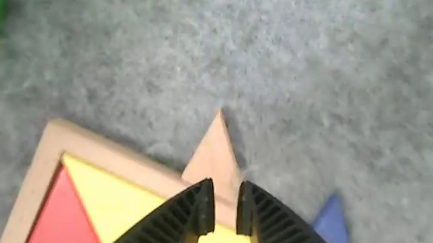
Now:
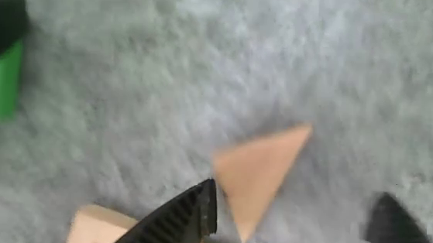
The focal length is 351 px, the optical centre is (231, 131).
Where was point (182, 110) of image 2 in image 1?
[143, 46]
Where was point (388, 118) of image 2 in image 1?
[311, 68]
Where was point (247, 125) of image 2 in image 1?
[197, 64]
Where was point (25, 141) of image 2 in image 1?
[5, 61]
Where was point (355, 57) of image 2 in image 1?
[288, 15]
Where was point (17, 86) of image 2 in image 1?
[2, 11]
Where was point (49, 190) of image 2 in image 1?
[23, 106]
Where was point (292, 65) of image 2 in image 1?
[237, 16]
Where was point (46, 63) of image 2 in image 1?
out of view
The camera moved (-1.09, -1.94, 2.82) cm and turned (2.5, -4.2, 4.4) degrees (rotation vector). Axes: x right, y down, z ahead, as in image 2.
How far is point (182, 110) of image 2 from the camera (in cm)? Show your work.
In image 1: (143, 46)
Lens distortion: small
With the camera's turn undone = (143, 46) rotated by (-2.5, 4.2, -4.4) degrees = (165, 69)
Parallax in y = 69 − 110 = -41 px
Pixels from centre = 69 − 131 = -62 px
Depth = (focal length × move down − pixels from centre × move ahead) / parallax = (351 × (-1.94) − (-62) × 2.82) / (-41) = (-680.94 − (-174.84)) / (-41) = -506.1 / (-41) = 12.3 cm
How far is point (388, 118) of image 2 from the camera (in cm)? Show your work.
In image 1: (311, 68)
Lens distortion: small
With the camera's turn undone = (311, 68) rotated by (-2.5, 4.2, -4.4) degrees = (333, 76)
Parallax in x = 333 − 388 = -55 px
Pixels from centre = 333 − 231 = 102 px
Depth = (focal length × move right − pixels from centre × move ahead) / parallax = (351 × (-1.09) − 102 × 2.82) / (-55) = (-382.59 − 287.64) / (-55) = -670.23 / (-55) = 12.2 cm
